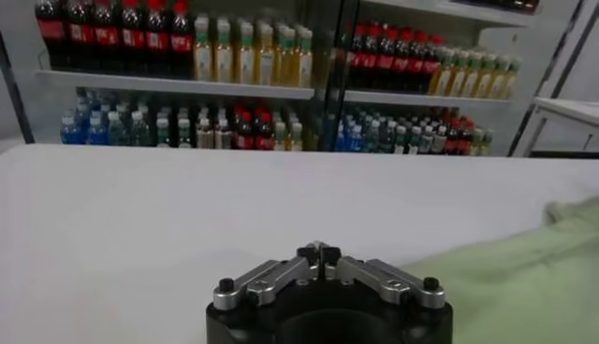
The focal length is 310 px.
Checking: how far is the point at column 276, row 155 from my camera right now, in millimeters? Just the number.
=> 468
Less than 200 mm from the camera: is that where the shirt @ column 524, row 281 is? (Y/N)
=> N.
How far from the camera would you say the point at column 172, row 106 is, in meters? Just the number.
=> 1.248
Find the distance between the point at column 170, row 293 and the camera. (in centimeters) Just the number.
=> 24.0
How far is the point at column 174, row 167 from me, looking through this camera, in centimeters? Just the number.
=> 40.0
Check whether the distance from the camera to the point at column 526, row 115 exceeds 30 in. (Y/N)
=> Y.
